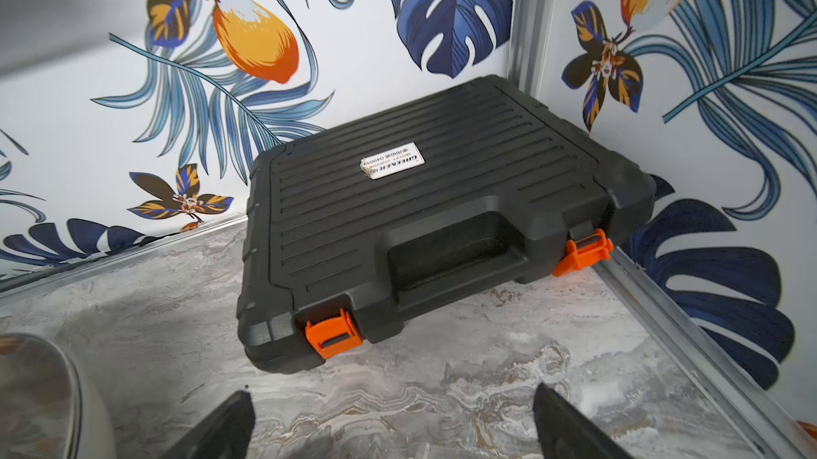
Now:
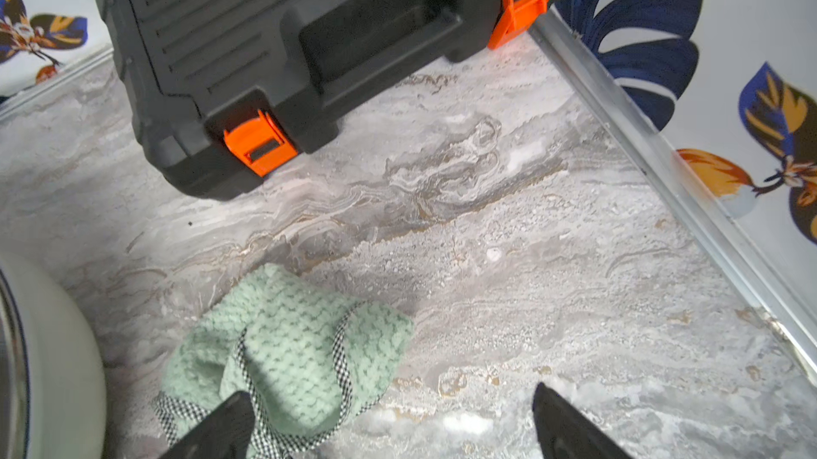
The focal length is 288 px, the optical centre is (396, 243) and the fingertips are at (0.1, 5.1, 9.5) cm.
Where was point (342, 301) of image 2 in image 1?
out of view
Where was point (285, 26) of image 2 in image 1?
[378, 247]
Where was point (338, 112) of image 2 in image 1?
[408, 316]
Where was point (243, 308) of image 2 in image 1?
out of view
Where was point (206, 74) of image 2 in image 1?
[308, 273]
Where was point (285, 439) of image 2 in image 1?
out of view
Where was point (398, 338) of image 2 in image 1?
out of view
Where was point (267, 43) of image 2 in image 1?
[361, 258]
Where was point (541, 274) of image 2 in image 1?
out of view
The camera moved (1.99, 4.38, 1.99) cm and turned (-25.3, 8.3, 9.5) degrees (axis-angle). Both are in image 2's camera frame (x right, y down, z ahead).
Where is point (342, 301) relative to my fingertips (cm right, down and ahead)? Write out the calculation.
Same point in image 1: out of view, so can't triangulate
Estimated depth ≈ 20.6 cm
Right of the camera ≈ -3.9 cm
Down from the camera ≈ 3.9 cm
Offset = (right, down, depth) - fingertips = (-3.9, 3.9, 20.6) - (0.1, 5.1, 9.5) = (-4.0, -1.2, 11.1) cm
Between the fingers? no
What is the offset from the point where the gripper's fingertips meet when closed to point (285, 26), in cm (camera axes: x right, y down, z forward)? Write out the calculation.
Same point in image 1: (378, 247)
Lens distortion: small, but non-square pixels can throw off triangulation
Estimated depth ≈ 19.9 cm
Right of the camera ≈ -7.6 cm
Down from the camera ≈ -13.9 cm
Offset = (right, down, depth) - fingertips = (-7.6, -13.9, 19.9) - (0.1, 5.1, 9.5) = (-7.7, -19.0, 10.4) cm
Between the fingers? no
